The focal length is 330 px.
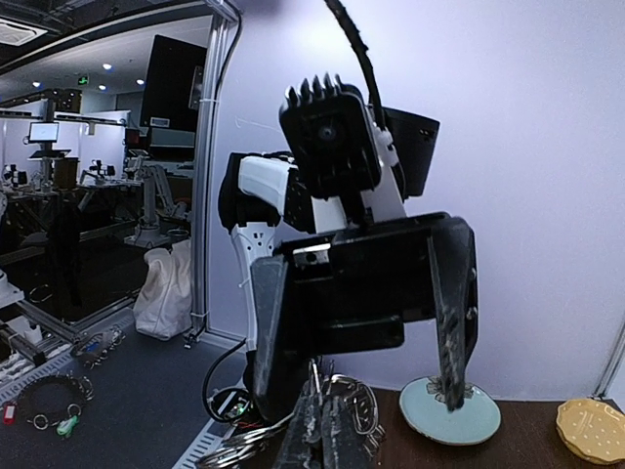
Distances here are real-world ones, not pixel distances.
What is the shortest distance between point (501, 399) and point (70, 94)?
6.005m

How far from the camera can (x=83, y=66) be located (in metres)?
3.651

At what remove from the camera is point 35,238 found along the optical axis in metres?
1.716

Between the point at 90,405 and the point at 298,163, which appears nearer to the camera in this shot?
the point at 298,163

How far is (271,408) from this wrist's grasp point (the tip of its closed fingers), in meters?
0.025

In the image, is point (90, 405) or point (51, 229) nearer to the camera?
point (90, 405)

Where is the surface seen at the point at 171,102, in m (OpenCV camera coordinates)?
(-0.345, -0.308, 0.697)

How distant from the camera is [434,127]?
0.212m

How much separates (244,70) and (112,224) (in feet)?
12.633

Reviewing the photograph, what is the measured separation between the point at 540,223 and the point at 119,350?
0.903 meters

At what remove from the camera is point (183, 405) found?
0.485 m

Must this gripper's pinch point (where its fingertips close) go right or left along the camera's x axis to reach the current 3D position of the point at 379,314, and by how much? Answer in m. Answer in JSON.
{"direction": "right", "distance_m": 0.032}

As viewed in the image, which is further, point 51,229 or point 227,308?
point 51,229

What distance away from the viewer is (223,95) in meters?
0.637

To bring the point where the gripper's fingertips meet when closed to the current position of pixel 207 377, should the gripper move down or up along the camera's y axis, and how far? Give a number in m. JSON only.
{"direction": "down", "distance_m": 0.210}

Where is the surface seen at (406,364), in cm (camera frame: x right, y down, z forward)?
(19.0, 28.1, 64.5)

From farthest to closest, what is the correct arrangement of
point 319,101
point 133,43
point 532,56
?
point 133,43
point 532,56
point 319,101

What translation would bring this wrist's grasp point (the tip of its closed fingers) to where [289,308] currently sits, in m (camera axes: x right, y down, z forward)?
(-0.014, -0.020, 0.057)

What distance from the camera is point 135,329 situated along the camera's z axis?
0.686 metres

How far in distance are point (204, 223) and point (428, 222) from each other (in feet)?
1.989

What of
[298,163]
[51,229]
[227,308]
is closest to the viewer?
[298,163]

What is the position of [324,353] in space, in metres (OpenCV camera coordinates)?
(0.005, 0.069, 0.180)

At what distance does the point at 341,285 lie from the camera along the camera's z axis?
173mm

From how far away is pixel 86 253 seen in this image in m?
2.978

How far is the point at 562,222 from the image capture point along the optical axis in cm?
53.7

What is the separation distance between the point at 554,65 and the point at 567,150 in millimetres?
172

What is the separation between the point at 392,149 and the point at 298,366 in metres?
0.121
